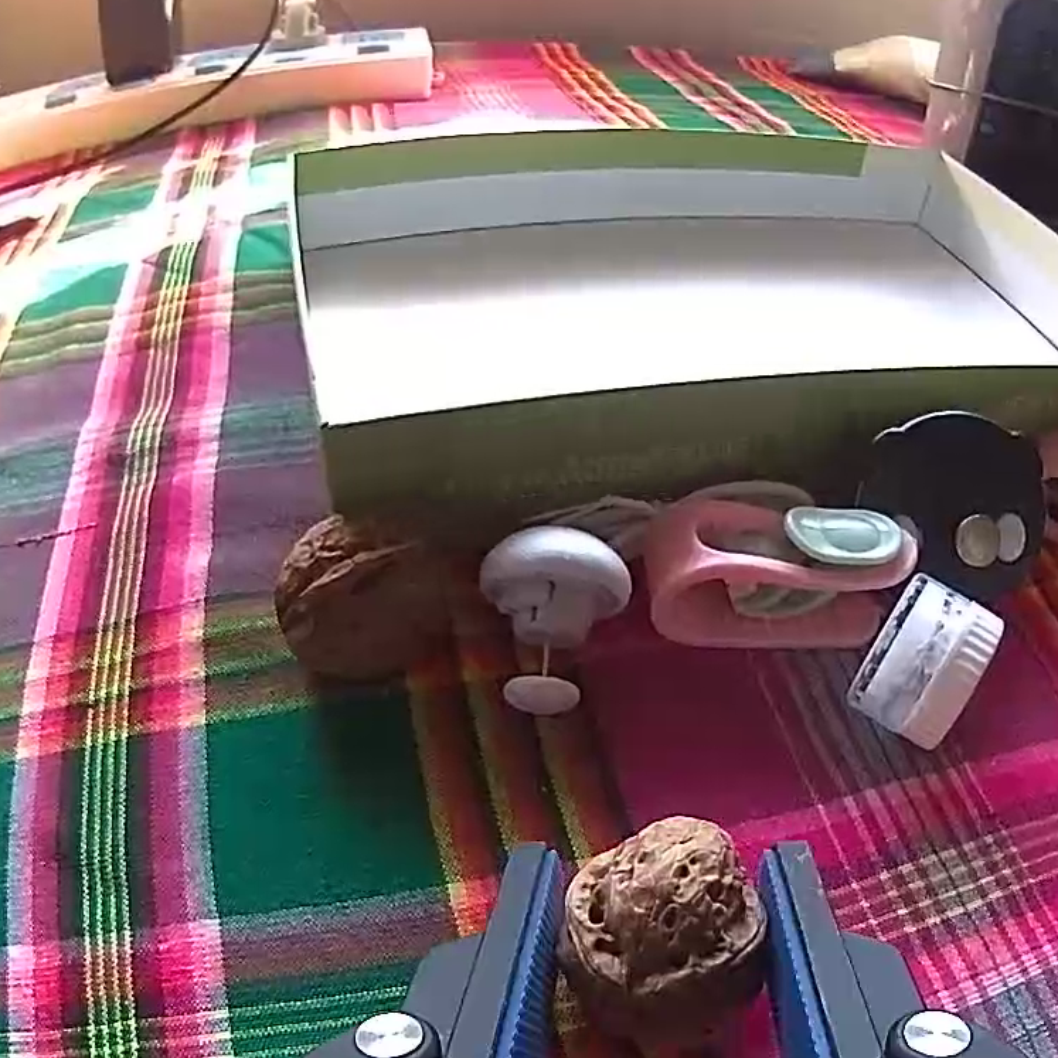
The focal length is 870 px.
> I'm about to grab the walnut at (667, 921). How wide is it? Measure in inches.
1.0 inches
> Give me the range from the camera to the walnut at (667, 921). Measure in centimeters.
9.9 centimeters
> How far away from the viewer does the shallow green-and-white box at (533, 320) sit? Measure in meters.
0.221 meters
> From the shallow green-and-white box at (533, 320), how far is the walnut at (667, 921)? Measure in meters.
0.174 meters
